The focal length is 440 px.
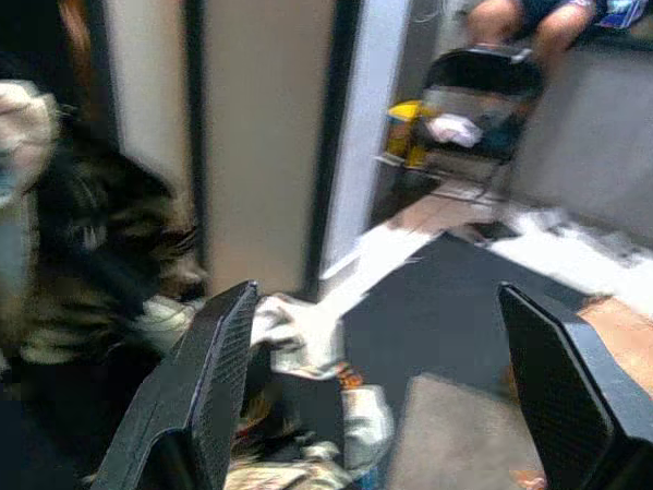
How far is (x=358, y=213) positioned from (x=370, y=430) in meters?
0.949

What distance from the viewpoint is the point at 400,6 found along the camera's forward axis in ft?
3.349

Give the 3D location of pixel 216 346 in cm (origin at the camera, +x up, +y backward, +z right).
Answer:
(-1.9, -8.1, -2.0)

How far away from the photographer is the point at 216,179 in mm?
942

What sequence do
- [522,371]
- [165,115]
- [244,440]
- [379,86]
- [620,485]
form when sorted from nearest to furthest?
[620,485], [522,371], [244,440], [165,115], [379,86]

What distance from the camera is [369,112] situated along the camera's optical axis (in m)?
1.095

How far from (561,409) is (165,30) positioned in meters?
0.887

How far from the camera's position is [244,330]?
97 mm

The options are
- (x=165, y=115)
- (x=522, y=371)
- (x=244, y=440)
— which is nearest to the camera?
(x=522, y=371)

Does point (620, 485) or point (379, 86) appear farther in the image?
point (379, 86)

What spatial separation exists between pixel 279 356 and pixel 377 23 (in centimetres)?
84.2

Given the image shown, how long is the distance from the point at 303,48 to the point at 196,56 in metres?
0.213

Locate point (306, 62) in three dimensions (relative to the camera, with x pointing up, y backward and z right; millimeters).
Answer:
(378, -912, -41)

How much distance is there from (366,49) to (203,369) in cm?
101.6

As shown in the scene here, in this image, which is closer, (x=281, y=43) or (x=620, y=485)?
(x=620, y=485)

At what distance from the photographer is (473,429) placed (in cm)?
99.5

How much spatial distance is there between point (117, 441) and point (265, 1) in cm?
91.0

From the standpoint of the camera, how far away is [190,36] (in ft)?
2.669

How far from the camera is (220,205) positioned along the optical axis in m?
0.976

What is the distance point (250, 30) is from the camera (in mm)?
842

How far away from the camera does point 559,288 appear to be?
1.502 meters

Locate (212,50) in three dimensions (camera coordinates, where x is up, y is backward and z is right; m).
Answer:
(0.368, -0.836, -0.217)
